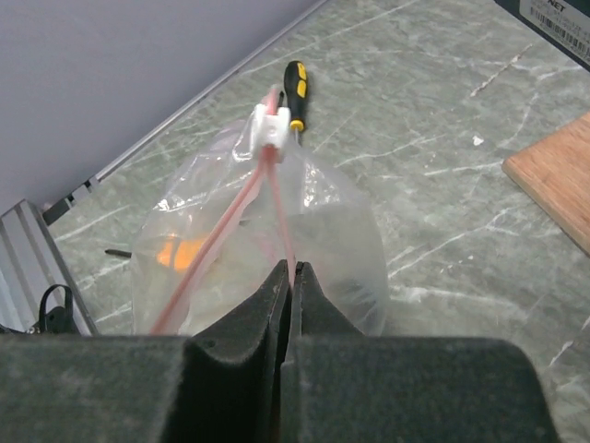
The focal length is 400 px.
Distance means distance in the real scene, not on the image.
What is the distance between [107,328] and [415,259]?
329 mm

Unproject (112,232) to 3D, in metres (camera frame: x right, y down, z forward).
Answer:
(-0.224, 0.013, 0.497)

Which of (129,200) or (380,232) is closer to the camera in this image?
(380,232)

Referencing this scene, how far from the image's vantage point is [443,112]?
1.478 feet

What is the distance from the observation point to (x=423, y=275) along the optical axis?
14.50 inches

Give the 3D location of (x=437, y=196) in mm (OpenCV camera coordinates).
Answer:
(145, -26, 402)

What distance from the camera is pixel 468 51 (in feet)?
1.588

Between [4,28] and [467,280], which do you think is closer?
[467,280]

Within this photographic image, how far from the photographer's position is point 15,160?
1.718ft

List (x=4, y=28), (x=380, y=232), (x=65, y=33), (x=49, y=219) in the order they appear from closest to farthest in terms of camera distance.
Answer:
(x=380, y=232)
(x=4, y=28)
(x=65, y=33)
(x=49, y=219)

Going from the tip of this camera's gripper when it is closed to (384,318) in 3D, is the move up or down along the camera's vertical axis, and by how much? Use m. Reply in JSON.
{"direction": "down", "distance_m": 0.067}

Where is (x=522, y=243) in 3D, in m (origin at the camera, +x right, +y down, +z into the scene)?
(0.208, 0.020, 0.357)

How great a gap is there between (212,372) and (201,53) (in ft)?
2.050

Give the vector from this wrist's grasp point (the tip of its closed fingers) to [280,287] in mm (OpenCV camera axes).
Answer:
(-4, 1, -36)

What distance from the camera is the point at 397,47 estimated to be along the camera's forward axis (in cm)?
51.9

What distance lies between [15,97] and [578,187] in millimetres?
616

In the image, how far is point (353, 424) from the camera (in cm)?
2.9

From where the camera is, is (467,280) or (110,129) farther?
(110,129)

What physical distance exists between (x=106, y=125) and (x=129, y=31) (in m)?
0.131

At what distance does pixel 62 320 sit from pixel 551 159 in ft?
1.727

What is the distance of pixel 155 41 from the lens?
1.779ft

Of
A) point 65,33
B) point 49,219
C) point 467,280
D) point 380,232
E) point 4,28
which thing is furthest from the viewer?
point 49,219

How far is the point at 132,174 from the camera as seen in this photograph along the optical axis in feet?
1.759

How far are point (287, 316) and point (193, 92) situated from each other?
590 mm

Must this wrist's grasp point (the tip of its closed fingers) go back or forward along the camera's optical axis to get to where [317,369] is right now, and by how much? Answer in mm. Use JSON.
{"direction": "back", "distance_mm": 117}

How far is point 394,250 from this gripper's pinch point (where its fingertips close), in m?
0.257

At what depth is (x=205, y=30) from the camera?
1.888 feet
